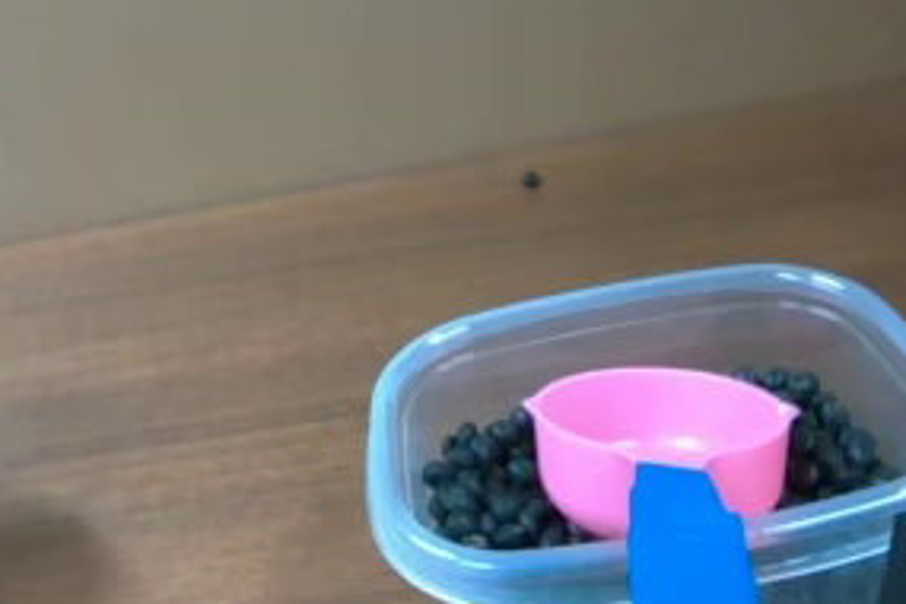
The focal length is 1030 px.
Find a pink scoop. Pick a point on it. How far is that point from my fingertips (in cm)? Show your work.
Where the fingertips would meet: pixel (410, 557), depth ≈ 9.5 cm
Pink scoop: pixel (624, 418), depth ≈ 31.8 cm
Ahead = object depth - fingertip depth = 31.8 - 9.5 = 22.3 cm
Right of the fingertips ≈ 6.6 cm
Down from the fingertips ≈ 3.9 cm
Total distance = sqrt(ahead^2 + right^2 + down^2) = sqrt(22.3^2 + 6.6^2 + 3.9^2) = 23.6 cm
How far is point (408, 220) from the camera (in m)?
0.580
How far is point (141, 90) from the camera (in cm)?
61.4
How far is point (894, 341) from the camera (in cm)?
29.8
